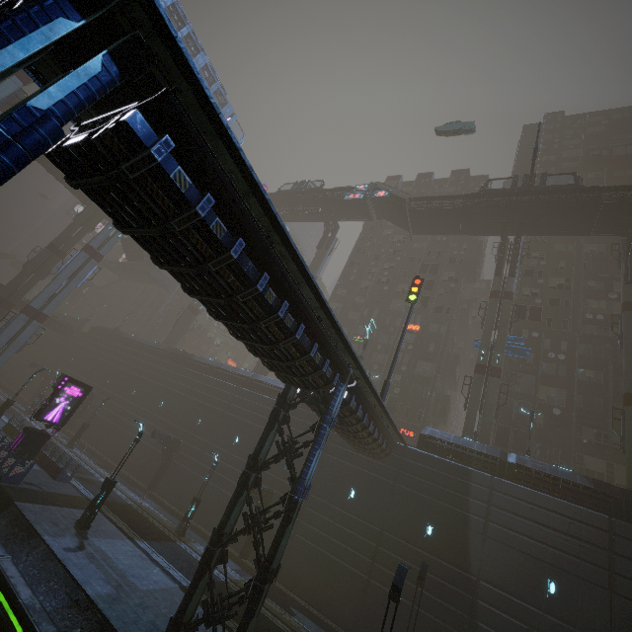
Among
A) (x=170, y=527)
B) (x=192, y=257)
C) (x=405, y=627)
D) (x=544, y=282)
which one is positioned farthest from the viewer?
(x=544, y=282)

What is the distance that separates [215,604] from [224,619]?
849 millimetres

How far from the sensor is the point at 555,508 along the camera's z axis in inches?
762

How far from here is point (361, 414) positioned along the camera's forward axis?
17.7 m

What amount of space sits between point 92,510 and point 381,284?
40508 mm

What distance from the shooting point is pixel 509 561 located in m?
18.9

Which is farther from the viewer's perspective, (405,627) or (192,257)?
(405,627)

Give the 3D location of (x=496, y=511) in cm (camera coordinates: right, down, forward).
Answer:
(1157, 1252, 2028)

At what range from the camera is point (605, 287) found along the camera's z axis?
120 feet

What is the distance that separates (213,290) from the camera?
9.15 m

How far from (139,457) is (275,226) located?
34938 millimetres

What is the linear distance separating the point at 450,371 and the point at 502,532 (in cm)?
2293

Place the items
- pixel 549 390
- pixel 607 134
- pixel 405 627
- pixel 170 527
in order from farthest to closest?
pixel 607 134
pixel 549 390
pixel 170 527
pixel 405 627

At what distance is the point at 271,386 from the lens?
32.9 m

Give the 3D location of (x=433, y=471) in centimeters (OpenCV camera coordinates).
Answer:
(844, 1121, 2278)

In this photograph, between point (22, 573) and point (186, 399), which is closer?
point (22, 573)

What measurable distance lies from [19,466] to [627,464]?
131 ft

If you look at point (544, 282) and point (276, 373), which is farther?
point (544, 282)

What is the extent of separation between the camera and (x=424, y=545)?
68.1ft

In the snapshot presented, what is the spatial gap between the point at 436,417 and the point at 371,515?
18.6m

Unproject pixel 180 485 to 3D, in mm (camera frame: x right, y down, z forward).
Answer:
(-12803, 15969, 29797)

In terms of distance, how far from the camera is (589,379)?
32.2m

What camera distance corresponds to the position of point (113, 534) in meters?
17.7
